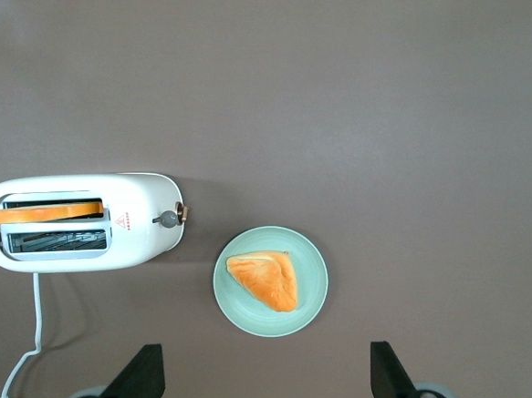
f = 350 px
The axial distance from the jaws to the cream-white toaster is 307 mm.
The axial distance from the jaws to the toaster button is 341 mm.
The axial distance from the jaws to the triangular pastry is 423 mm.
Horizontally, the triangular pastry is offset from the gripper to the left.
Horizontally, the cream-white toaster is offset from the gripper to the left.
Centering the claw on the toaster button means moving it 170 mm to the left and 11 mm up.
